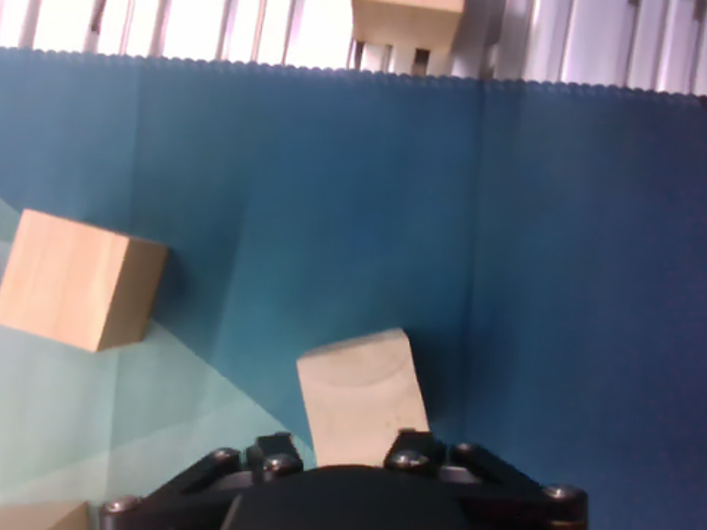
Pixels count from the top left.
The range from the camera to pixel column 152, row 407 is 39.6 centimeters.
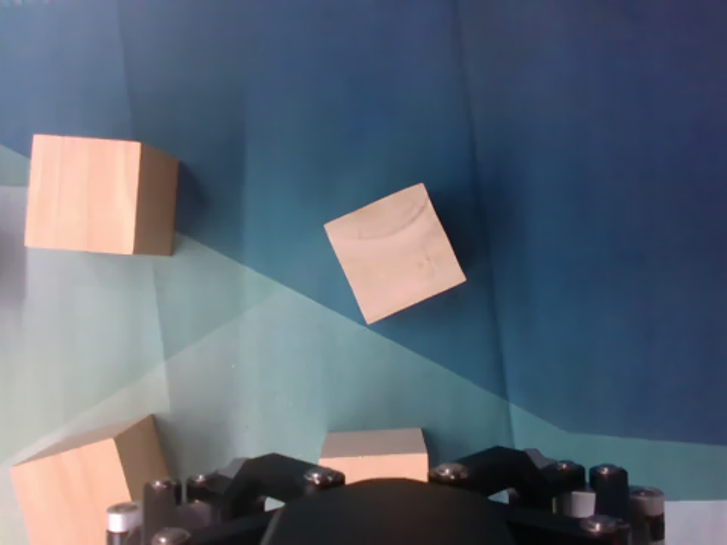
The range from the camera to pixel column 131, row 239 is 36.9 centimeters.
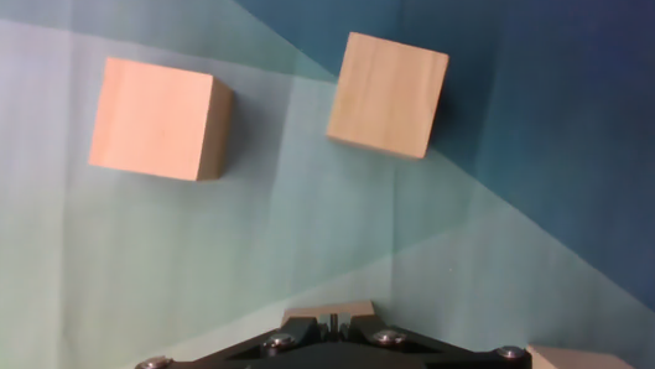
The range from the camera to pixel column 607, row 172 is 36.9 centimeters.
